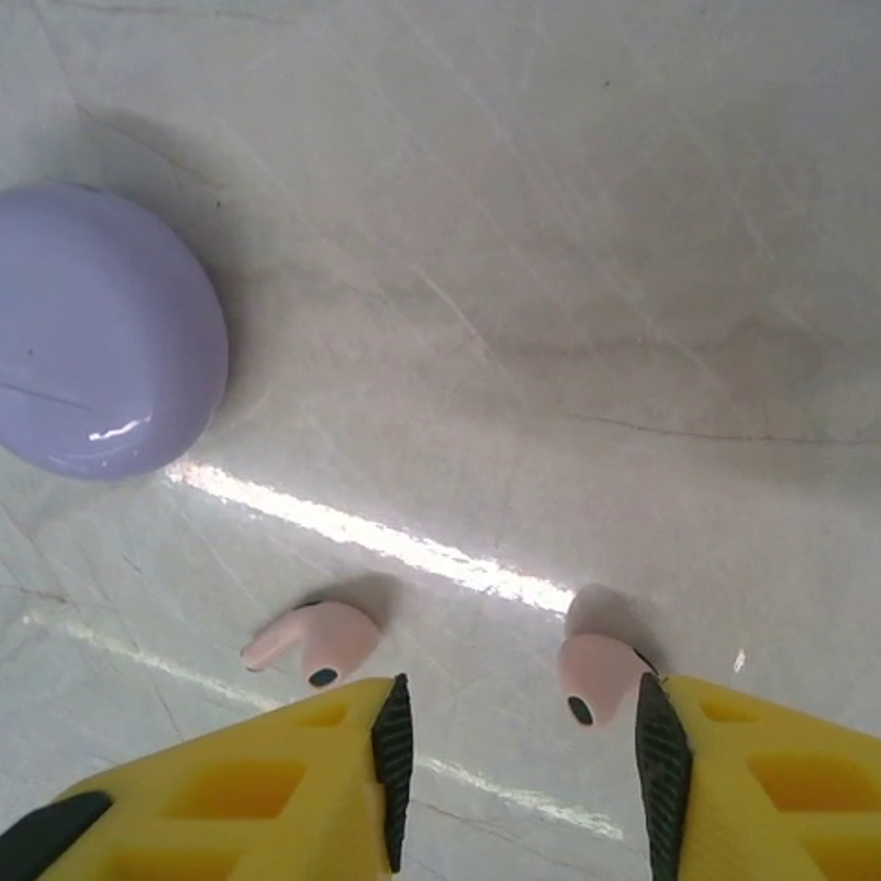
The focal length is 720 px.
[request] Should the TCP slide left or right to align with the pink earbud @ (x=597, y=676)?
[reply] right
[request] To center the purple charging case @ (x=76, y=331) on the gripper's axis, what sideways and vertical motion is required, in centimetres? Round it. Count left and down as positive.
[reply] (+7, -4)
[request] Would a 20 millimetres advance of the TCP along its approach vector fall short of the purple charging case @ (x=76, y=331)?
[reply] Yes
